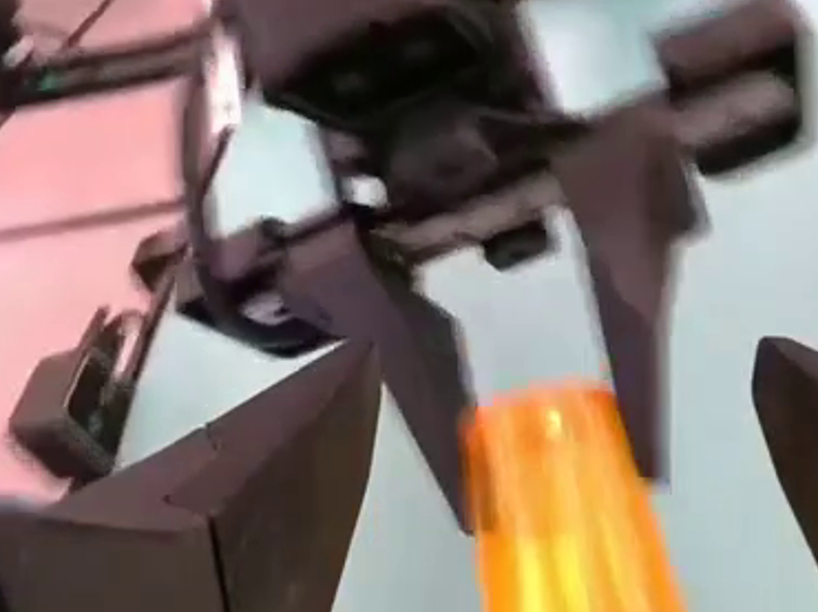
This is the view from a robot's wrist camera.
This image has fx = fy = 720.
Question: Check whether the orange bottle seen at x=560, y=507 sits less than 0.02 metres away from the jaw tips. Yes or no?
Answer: no

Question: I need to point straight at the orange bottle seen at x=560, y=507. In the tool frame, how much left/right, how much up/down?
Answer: right 0.001 metres; down 0.039 metres

